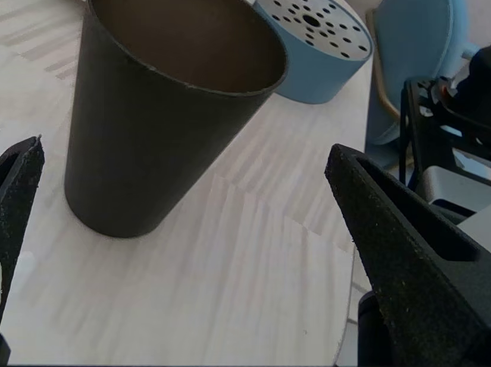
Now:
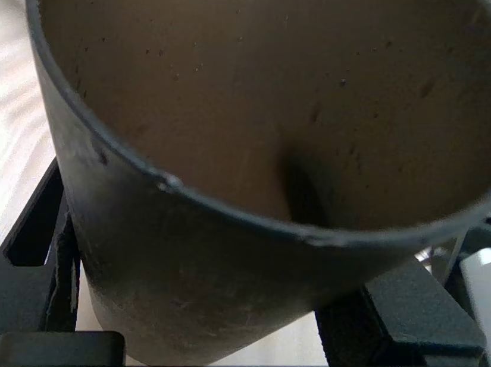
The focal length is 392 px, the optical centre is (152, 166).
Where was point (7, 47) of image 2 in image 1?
[58, 30]
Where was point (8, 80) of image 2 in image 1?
[58, 54]
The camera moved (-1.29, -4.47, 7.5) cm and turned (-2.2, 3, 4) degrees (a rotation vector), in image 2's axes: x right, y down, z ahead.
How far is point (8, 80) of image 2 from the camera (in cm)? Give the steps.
Same point in image 1: (58, 54)
Lens distortion: small
Without the rotation = (58, 54) rotated by (2.2, -3, -4) degrees = (26, 44)
Parallax in y = 44 − 80 = -36 px
Pixels from centre = 44 − 166 = -122 px
Depth = (focal length × move down − pixels from centre × move ahead) ÷ parallax = (392 × (-4.47) − (-122) × 7.5) ÷ (-36) = (-1752.24 − (-915)) ÷ (-36) = -837.24 ÷ (-36) = 23.3 cm
